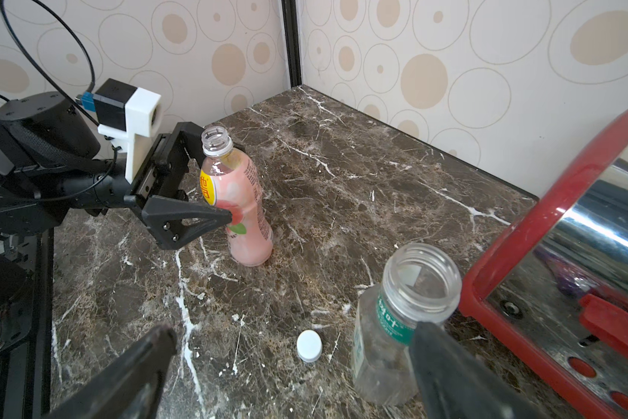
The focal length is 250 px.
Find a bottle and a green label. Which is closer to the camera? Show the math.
Bottle: at (231, 189), depth ~ 28.2 cm
Green label: at (396, 329), depth ~ 15.9 cm
Depths: 15.9 < 28.2
Closer: green label
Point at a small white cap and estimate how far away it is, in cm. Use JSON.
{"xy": [308, 345], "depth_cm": 29.6}
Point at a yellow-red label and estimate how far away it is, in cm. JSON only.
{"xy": [206, 181], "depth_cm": 28.0}
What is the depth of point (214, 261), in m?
0.400
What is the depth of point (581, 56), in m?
0.342
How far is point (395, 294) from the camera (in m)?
0.147
